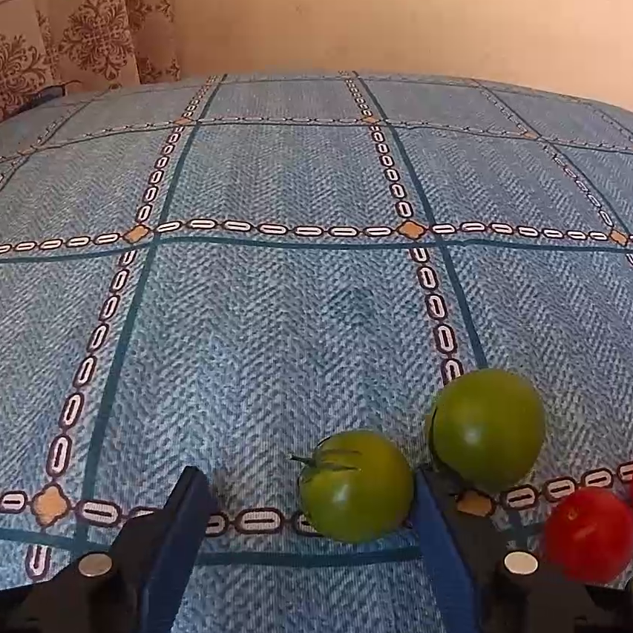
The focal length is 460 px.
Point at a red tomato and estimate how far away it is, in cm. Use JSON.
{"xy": [591, 533], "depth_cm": 9.6}
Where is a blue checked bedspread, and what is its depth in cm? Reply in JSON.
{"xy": [223, 271], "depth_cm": 17.8}
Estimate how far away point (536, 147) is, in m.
0.27
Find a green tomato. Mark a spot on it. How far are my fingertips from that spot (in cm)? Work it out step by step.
Where the fingertips would meet: pixel (307, 477), depth ≈ 13.1 cm
Green tomato: pixel (355, 483), depth ≈ 10.3 cm
Forward = object depth - fingertip depth = 10.3 - 13.1 = -2.8 cm
Right of the fingertips ≈ 1.1 cm
Down from the fingertips ≈ -0.6 cm
Distance = sqrt(forward^2 + right^2 + down^2) = sqrt((-2.8)^2 + 1.1^2 + (-0.6)^2) = 3.1 cm
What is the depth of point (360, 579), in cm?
11.0
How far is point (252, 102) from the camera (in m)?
0.30
